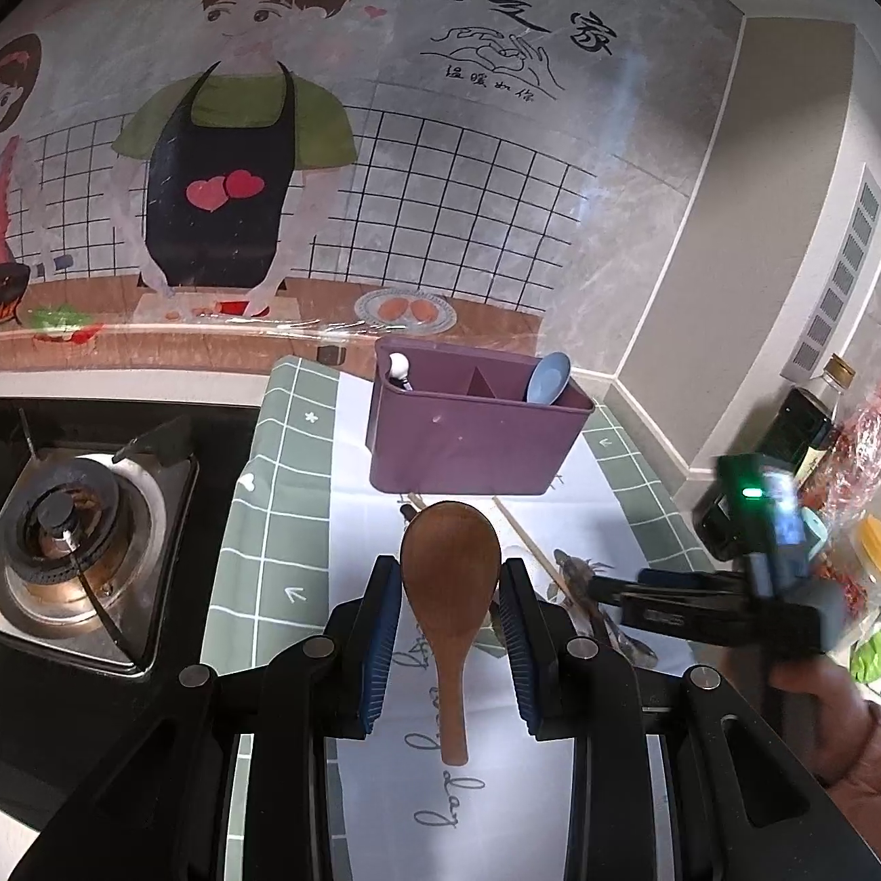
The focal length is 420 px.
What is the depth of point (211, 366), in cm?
42.7
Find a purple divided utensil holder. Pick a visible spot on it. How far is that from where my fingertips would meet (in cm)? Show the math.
Where the fingertips would meet: at (447, 566), depth ≈ 13.1 cm
Purple divided utensil holder: at (466, 432), depth ≈ 33.4 cm
Ahead = object depth − fingertip depth = 33.4 − 13.1 = 20.3 cm
Right of the fingertips ≈ 1.5 cm
Down from the fingertips ≈ -5.5 cm
Straight-line distance = √(ahead² + right² + down²) = √(20.3² + 1.5² + (-5.5)²) = 21.1 cm
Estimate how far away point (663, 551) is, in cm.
38.4
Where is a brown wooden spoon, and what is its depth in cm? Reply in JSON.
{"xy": [451, 555], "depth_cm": 12.0}
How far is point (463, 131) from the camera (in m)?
0.32
